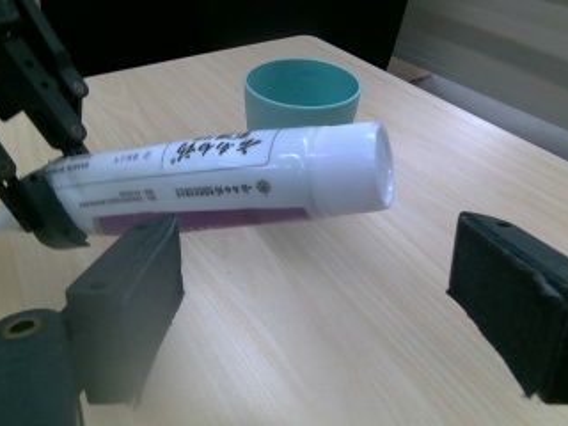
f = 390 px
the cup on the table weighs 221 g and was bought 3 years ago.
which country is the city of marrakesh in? marrakesh is in morocco.
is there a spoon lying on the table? no, there isn't
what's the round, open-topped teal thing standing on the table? a cup
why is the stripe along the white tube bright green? the stripe on the tube is actually purple, not green.
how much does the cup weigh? the cup weighs 221 g.
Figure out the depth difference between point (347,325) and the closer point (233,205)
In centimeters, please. 10.6
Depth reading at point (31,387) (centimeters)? 4.8
